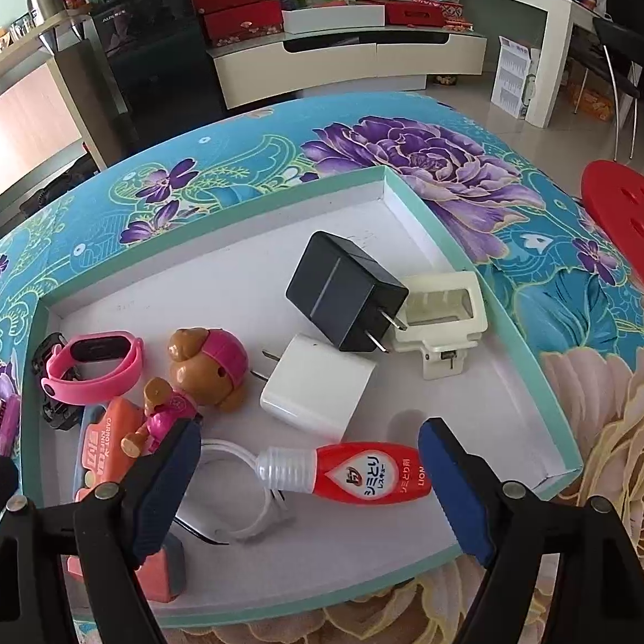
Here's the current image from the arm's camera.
If the photo were cut along a vertical line running between the red stain-remover bottle at (352, 472) and the toy puppy, which piece would hold the red stain-remover bottle at (352, 472), the right or left one?
right
If the toy puppy is towed to the right on screen, is it being pulled toward the red stain-remover bottle at (352, 472)?
yes
